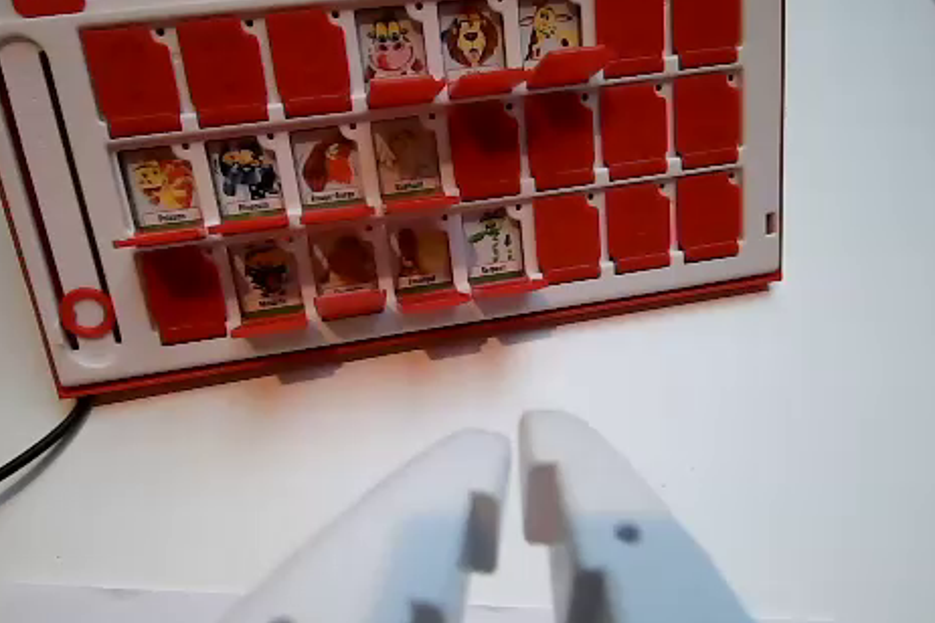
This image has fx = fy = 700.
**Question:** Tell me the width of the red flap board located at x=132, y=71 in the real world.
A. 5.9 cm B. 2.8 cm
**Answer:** B. 2.8 cm

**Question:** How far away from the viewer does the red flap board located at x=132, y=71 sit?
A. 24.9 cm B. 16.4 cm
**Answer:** A. 24.9 cm

